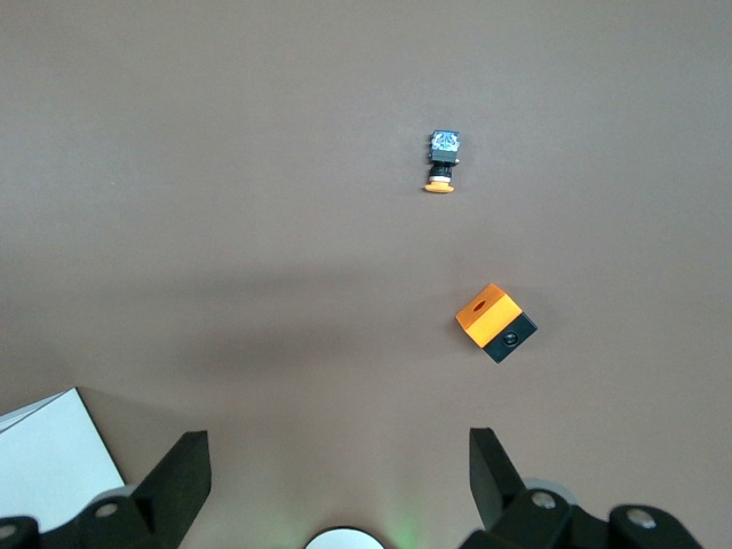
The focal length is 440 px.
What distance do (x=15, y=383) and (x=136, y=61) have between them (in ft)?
1.693

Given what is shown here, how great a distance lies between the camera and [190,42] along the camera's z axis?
1.907ft

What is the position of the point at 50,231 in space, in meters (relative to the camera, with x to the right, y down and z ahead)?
(-0.457, -0.064, 0.630)

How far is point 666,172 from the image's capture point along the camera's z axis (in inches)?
23.68

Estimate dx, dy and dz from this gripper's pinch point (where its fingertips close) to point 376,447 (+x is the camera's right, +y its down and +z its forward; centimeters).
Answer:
(2.4, 20.6, 52.1)

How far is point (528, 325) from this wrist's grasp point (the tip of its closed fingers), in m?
0.461

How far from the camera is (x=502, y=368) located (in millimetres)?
658

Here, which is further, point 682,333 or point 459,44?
point 682,333

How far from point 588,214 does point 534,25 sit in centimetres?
26.0

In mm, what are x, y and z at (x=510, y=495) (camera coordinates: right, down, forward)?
(37, 57, 114)

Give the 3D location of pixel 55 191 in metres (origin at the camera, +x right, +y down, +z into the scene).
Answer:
(-0.443, -0.120, 0.620)

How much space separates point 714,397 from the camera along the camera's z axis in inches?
26.01

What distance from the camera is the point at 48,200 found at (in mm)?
622

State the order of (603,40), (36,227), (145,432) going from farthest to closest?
1. (145,432)
2. (36,227)
3. (603,40)

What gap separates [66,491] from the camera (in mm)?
592

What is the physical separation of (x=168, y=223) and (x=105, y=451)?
37.5 centimetres

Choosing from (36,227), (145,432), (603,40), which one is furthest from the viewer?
(145,432)

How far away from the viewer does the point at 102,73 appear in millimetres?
590

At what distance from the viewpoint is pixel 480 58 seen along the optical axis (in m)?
0.579

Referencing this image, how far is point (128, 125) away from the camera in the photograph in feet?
1.976

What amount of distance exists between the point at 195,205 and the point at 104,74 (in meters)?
0.207

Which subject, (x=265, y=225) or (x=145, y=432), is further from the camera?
(x=145, y=432)

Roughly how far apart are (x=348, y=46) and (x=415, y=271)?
31.5 cm

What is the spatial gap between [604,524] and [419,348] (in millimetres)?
554

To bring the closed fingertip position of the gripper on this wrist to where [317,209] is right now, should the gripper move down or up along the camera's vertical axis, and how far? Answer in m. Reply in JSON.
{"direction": "up", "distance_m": 0.153}

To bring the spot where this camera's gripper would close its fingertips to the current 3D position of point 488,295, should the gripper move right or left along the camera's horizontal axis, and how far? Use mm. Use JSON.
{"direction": "right", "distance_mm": 175}

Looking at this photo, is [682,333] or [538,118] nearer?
[538,118]
